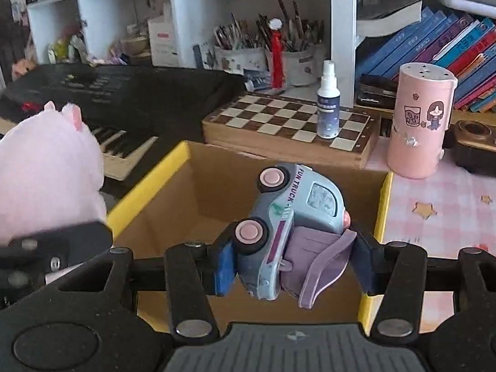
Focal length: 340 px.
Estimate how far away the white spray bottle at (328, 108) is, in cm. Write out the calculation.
Real size: about 12.2 cm
Opposite edges: (328, 59), (328, 139)
Size in the image = 139 - 59 = 80 px
Distance = focal length * real size / size in the image = 340 * 12.2 / 80 = 51.9 cm
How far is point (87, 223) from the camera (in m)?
0.130
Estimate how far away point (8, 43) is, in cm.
152.3
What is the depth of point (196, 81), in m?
0.700
